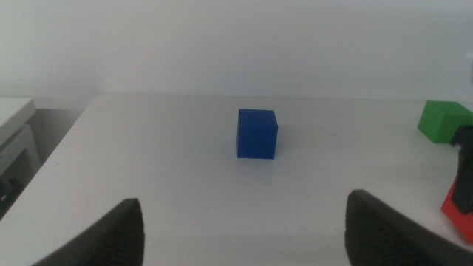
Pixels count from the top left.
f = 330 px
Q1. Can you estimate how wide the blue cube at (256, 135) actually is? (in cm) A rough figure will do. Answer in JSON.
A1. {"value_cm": 5}

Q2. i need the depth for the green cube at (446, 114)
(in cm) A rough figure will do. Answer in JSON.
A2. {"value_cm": 50}

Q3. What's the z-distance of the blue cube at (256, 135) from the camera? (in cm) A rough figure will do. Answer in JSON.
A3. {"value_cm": 44}

